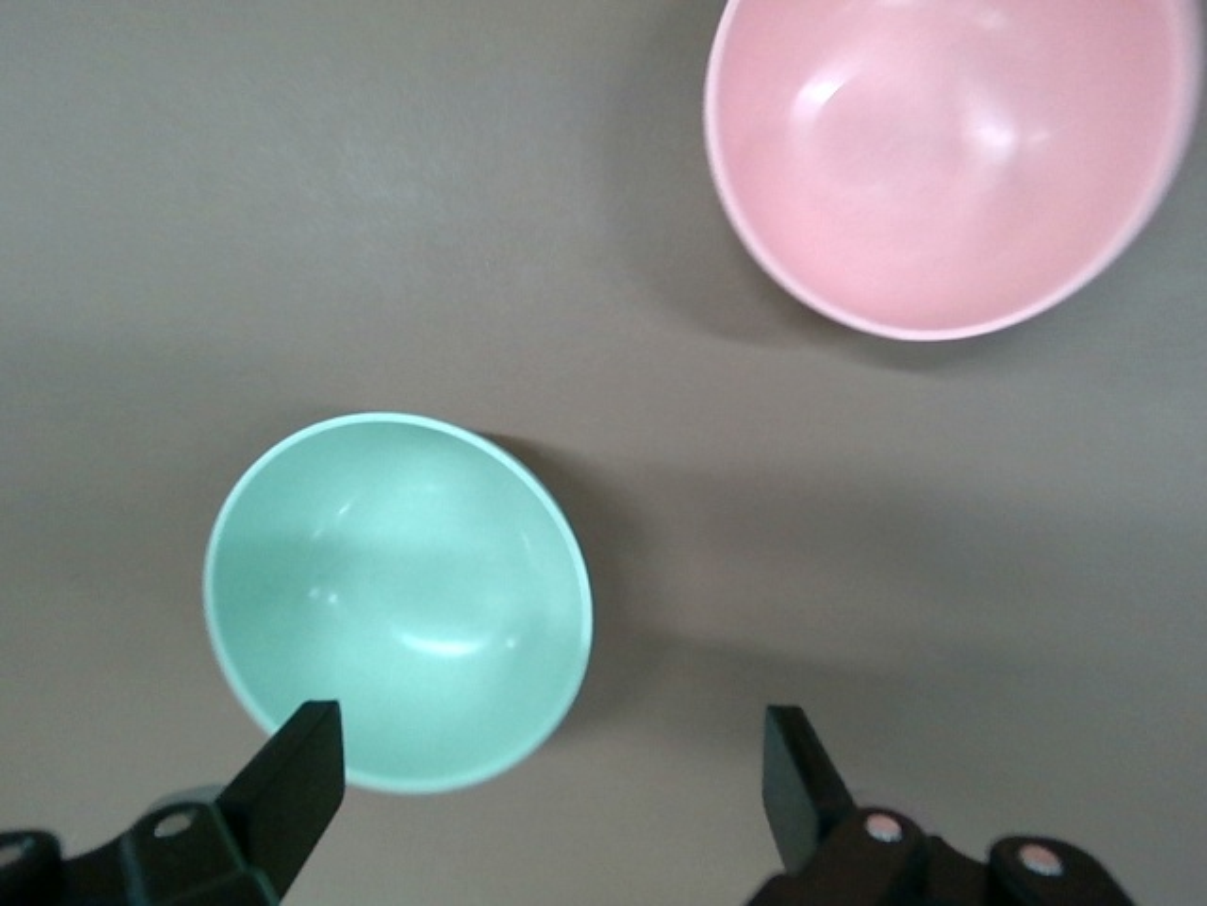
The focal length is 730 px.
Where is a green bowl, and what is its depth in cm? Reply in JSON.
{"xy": [396, 574], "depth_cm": 29.9}
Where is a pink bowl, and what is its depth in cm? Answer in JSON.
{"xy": [932, 165], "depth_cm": 25.2}
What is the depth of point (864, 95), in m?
0.25
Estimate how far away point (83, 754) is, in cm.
32.8
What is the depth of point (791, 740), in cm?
13.0
